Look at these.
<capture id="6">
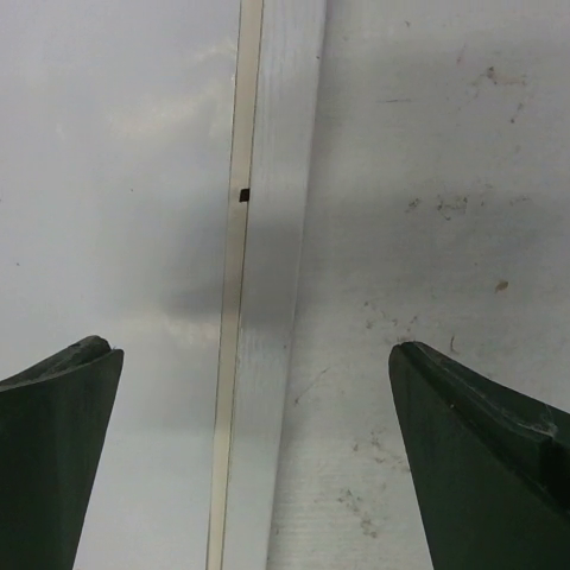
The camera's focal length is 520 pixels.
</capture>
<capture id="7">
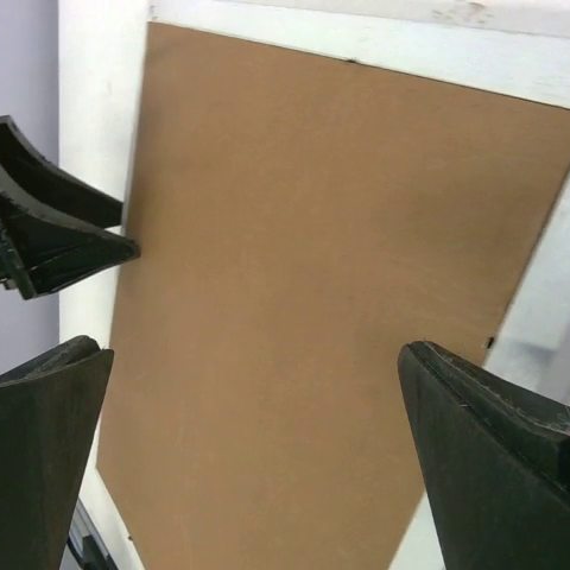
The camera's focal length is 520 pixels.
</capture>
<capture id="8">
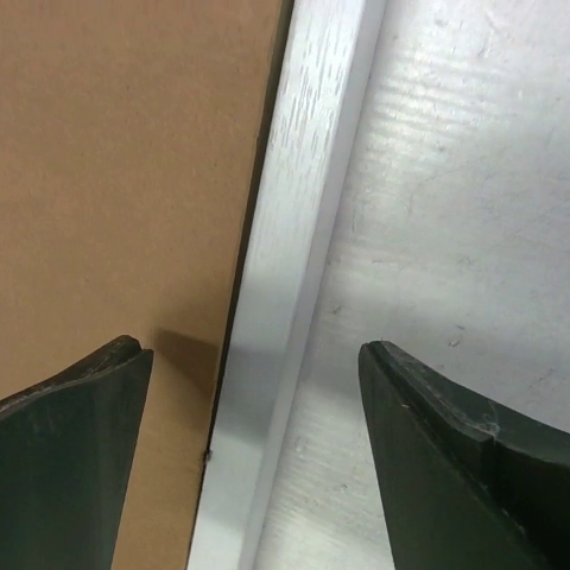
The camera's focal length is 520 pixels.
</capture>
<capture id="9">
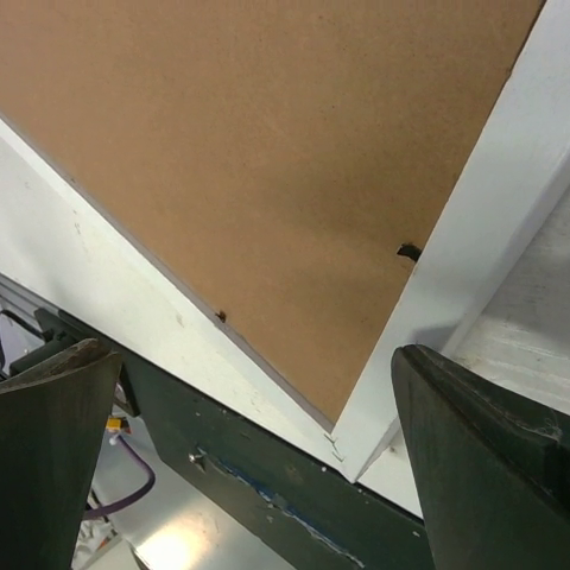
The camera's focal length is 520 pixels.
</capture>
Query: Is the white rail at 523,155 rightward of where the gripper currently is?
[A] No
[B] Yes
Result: [B]
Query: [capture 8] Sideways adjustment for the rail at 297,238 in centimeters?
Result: 1.3 cm right
